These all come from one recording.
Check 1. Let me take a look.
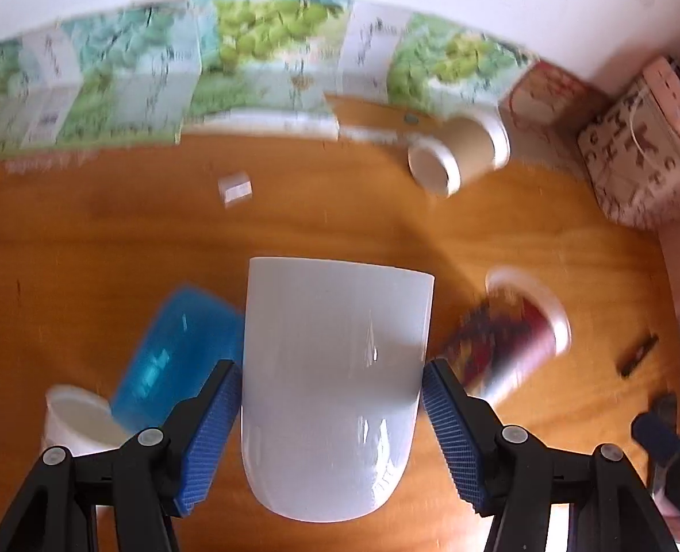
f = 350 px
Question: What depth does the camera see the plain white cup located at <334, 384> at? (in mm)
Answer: approx. 95 mm

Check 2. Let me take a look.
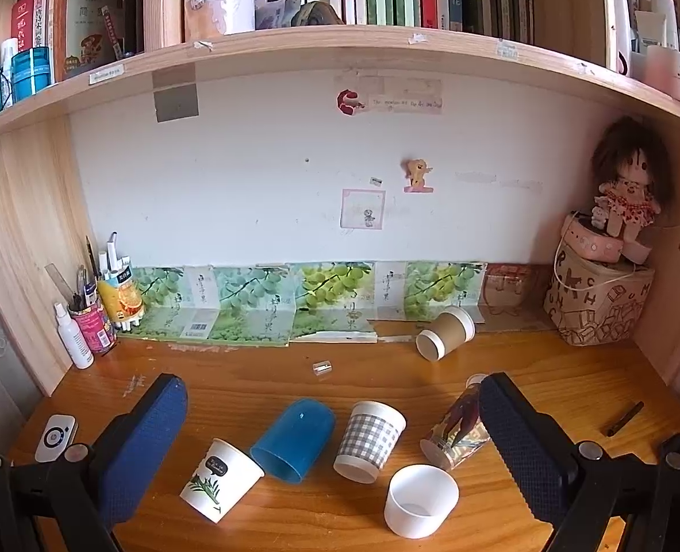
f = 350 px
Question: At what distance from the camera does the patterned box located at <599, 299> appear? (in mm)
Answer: approx. 501 mm

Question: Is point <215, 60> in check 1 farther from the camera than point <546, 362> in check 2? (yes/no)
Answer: no

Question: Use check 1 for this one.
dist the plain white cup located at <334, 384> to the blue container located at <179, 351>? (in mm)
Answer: approx. 131 mm

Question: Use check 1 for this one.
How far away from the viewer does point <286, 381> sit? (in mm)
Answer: approx. 97 mm

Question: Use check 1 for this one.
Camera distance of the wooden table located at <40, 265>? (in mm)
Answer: approx. 228 mm

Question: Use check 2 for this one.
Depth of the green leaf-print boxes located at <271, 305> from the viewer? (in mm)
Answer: approx. 678 mm

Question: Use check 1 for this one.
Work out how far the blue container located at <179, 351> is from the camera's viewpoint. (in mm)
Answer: approx. 188 mm

